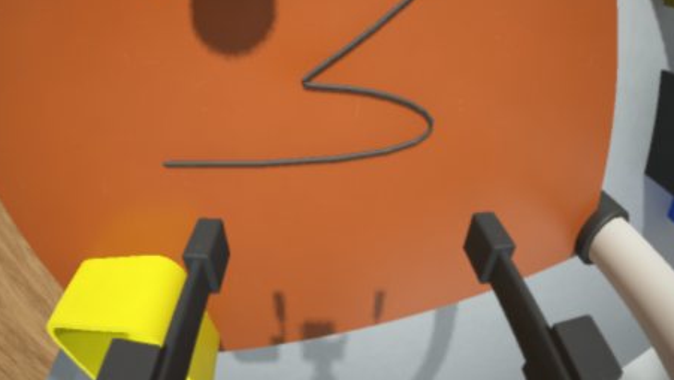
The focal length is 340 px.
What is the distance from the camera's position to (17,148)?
215 mm

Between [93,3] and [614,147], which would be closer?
[93,3]

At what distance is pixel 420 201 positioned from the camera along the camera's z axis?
28.9 cm

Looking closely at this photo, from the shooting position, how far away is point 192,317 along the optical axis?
80mm

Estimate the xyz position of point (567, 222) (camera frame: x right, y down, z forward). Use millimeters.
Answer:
(269, 39, 330)

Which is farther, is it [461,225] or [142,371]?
[461,225]

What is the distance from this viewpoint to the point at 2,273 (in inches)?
13.78

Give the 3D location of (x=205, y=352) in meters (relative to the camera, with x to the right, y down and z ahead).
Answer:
(-0.139, 0.174, 0.311)

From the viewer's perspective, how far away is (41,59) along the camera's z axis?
18.2 cm

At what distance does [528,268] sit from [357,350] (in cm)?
129.9

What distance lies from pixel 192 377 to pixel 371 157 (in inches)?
10.29

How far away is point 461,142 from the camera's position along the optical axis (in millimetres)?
263

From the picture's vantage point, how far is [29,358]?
348 mm

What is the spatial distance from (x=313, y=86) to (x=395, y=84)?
0.060 meters

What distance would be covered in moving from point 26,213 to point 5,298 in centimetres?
28.2

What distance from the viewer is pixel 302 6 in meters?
0.198
